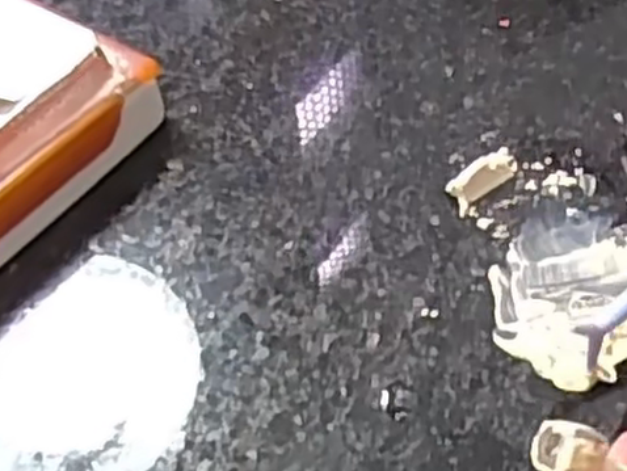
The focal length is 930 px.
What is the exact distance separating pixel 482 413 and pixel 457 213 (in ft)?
0.124

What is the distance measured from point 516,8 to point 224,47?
61 millimetres

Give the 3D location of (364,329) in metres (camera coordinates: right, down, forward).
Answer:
(0.008, 0.015, 0.149)

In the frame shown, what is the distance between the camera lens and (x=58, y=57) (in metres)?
0.161

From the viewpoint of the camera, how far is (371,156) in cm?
17.0

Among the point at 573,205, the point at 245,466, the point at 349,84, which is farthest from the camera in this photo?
the point at 349,84

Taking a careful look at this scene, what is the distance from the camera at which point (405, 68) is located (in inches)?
7.20

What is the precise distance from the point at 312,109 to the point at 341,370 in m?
0.055

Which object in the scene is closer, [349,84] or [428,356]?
[428,356]

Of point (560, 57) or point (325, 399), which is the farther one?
point (560, 57)

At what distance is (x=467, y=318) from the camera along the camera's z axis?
0.488 ft

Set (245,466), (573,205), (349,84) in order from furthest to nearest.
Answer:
(349,84)
(573,205)
(245,466)

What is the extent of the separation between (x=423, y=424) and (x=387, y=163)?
5.1 centimetres

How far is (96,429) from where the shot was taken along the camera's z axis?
0.144 m

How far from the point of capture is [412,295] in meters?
0.152

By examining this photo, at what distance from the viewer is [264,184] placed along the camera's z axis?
0.168 meters

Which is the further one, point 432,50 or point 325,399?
point 432,50

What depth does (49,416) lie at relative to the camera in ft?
0.478

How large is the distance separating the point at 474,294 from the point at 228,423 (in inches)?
1.70

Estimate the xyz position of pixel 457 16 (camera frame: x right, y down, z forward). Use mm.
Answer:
(30, -46, 191)

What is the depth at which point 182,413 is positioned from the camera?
0.471ft

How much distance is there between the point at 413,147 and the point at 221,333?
0.163 ft

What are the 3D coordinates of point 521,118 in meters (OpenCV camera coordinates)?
(0.040, -0.022, 0.173)
